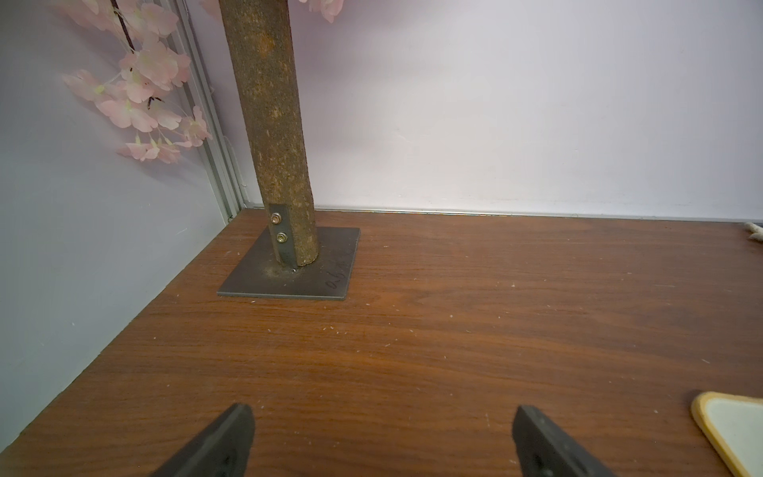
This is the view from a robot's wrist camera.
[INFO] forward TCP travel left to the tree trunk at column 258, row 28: 7.5 inches
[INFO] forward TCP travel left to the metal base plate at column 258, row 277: 8.1 inches
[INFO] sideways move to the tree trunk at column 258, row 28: 3.7 inches left
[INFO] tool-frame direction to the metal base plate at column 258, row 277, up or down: down
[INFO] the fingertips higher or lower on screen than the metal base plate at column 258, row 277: lower
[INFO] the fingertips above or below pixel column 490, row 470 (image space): above
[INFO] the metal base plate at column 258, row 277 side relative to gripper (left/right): left
